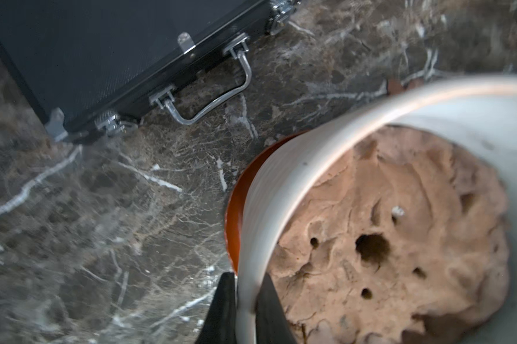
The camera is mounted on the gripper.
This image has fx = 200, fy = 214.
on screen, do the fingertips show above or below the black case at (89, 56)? Below
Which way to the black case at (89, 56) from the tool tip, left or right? Left
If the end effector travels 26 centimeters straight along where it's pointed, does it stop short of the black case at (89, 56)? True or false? False
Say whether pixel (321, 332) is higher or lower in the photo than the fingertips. Lower
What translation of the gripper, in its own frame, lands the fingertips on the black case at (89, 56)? 14.2 centimeters to the left, 9.4 centimeters up, 14.1 centimeters forward
